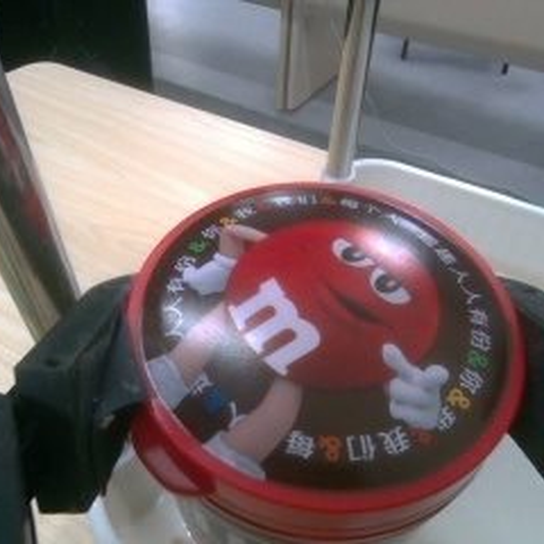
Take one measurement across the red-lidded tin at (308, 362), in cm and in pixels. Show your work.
Physical size ≈ 6.0 cm
Edge pixels: (143, 362), (522, 362)
Size in pixels = 522 - 143 = 379 px
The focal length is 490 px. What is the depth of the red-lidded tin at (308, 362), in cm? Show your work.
Depth = focal length × physical size / size in pixels = 490 × 6.0 / 379 = 7.8 cm
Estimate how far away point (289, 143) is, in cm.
40.6
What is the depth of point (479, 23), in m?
1.357
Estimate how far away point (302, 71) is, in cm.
168.3
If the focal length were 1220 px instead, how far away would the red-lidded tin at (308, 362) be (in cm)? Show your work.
Depth = focal length × physical size / size in pixels = 1220 × 6.0 / 379 = 19.3 cm
